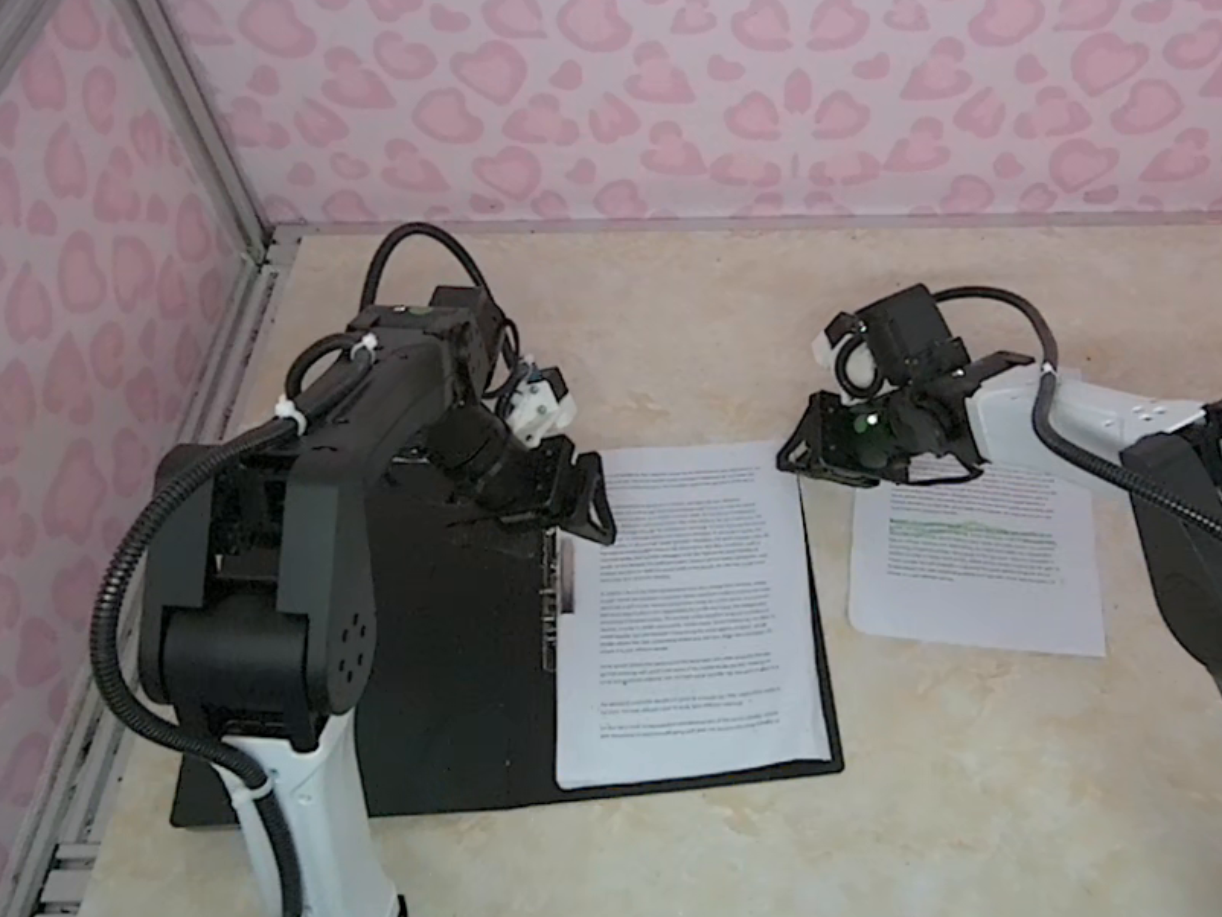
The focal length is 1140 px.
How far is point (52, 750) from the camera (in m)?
0.918
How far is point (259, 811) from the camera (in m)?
0.567
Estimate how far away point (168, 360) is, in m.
1.109
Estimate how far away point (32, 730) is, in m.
0.899
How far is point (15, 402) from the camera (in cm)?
88.6
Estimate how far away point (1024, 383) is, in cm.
76.5
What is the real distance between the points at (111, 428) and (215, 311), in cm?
21.4
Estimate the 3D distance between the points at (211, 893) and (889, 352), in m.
0.628
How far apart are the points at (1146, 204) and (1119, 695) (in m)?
0.576
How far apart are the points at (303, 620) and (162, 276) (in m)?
0.695
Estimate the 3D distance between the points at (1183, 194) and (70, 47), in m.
1.091
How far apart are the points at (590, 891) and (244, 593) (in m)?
0.409
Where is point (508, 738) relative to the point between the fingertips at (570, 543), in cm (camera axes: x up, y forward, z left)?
-13.7, -6.1, 3.9
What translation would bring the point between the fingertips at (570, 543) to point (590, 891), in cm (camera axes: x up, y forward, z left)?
-22.5, -12.2, -3.2
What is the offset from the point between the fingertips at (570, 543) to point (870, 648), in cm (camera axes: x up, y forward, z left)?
-8.7, 0.2, -24.6
